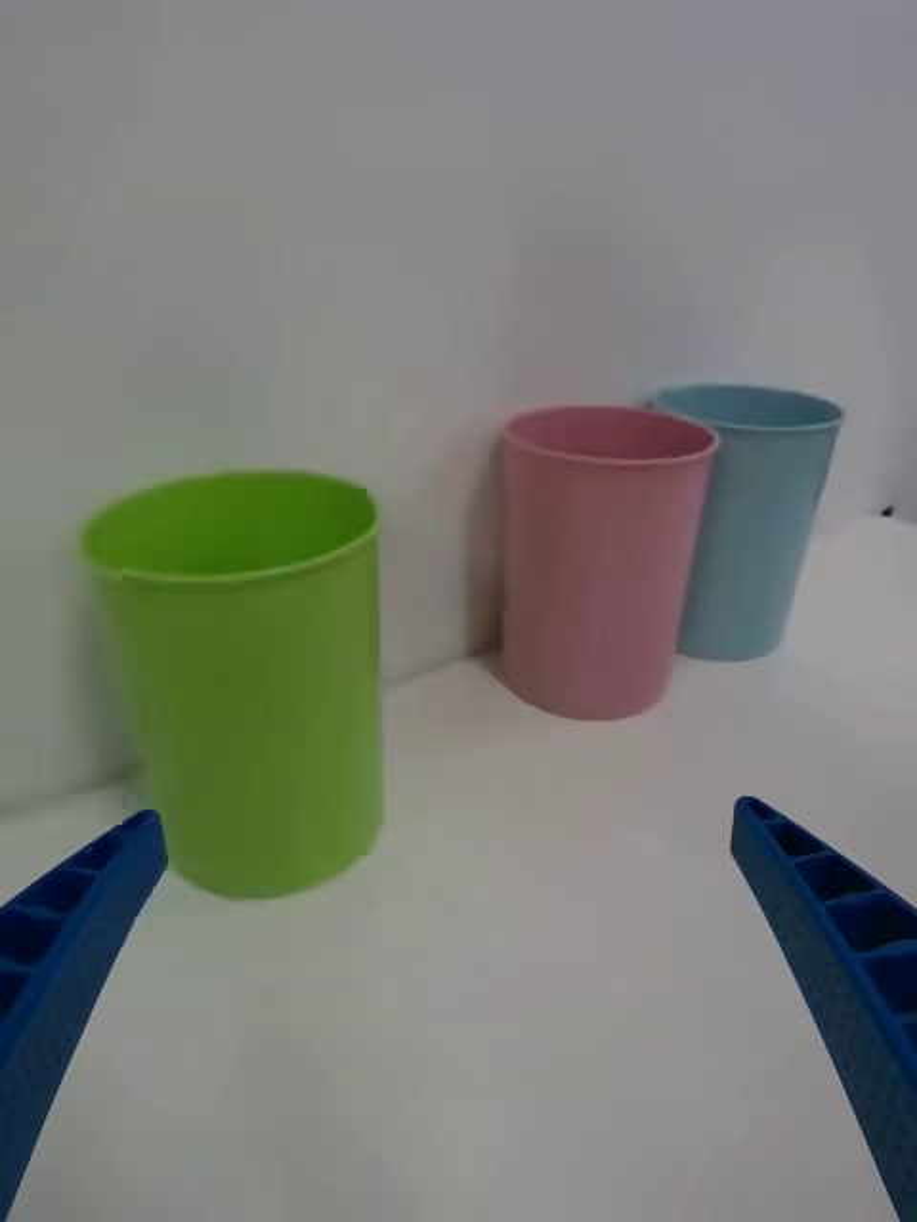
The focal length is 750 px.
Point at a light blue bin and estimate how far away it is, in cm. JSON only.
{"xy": [751, 516], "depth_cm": 62.4}
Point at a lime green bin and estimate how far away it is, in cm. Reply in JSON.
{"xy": [243, 680], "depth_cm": 37.7}
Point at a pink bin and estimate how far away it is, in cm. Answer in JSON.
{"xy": [604, 558], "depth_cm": 54.9}
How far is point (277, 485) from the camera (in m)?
0.483
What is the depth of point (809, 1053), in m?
0.364
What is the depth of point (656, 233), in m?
0.619
